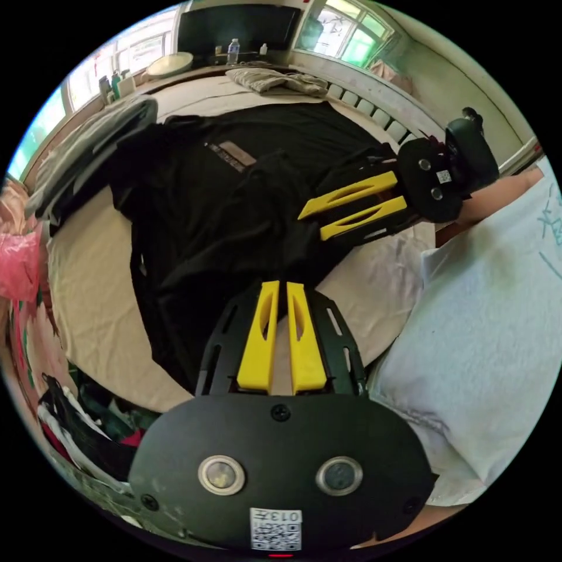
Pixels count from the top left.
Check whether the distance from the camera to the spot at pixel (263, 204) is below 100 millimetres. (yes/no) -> no
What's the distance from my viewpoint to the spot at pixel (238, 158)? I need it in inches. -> 8.0 inches
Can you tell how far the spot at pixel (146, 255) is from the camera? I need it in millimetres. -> 145 millimetres
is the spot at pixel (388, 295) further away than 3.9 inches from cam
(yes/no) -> yes
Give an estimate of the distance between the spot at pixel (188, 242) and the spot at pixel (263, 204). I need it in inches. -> 3.8 inches
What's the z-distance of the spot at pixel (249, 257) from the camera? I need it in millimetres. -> 168 millimetres
